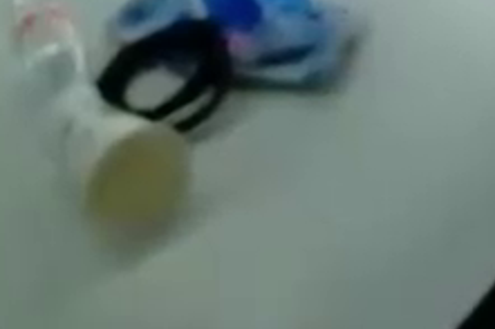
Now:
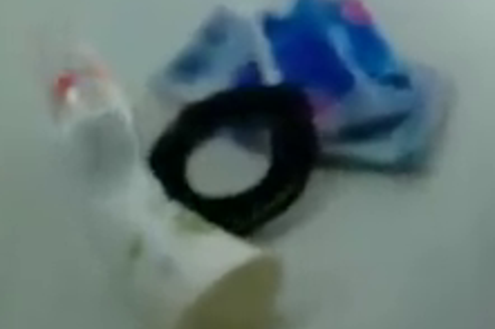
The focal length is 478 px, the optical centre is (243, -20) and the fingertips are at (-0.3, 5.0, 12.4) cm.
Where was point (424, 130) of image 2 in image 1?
[330, 55]
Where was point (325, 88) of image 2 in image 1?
[242, 23]
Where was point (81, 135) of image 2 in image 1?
[41, 71]
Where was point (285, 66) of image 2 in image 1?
[211, 7]
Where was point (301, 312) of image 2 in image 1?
[210, 202]
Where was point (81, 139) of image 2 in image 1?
[41, 75]
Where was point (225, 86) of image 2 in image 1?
[161, 27]
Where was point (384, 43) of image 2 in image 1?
out of view
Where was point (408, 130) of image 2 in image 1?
[316, 56]
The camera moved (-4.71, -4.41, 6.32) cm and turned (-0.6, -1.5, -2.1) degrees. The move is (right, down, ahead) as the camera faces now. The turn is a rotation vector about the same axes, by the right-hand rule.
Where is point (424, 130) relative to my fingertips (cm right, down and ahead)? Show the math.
In image 1: (330, 55)
Lens distortion: too large to triangulate
Depth ~ 28.7 cm
Right of the camera ~ 11.9 cm
Down from the camera ~ 9.9 cm
Offset = (right, down, depth) - fingertips = (11.9, 9.9, 28.7) - (-0.3, 5.0, 12.4) = (12.2, 4.9, 16.3) cm
Between the fingers? no
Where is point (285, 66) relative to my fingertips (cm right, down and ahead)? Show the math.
In image 1: (211, 7)
Lens distortion: small
With the camera's turn undone = (211, 7) rotated by (0.6, 1.5, 2.1) degrees = (223, 1)
Disparity in y = 1 - 66 = -65 px
Pixels from centre = 1 - (-20) = 21 px
Depth = (focal length * move down - pixels from centre * move ahead) / disparity = (478 * (-4.41) - 21 * 6.32) / (-65) = (-2107.98 - 132.72) / (-65) = -2240.7 / (-65) = 34.5 cm
Right of the camera = (x - centre x) * depth / focal length = (285 - 243) * 34.5 / 478 = 3.0 cm
Down from the camera = (y - centre y) * depth / focal length = (66 - (-20)) * 34.5 / 478 = 6.2 cm
Offset = (right, down, depth) - fingertips = (3.0, 6.2, 34.5) - (-0.3, 5.0, 12.4) = (3.3, 1.2, 22.1) cm
Between the fingers? no
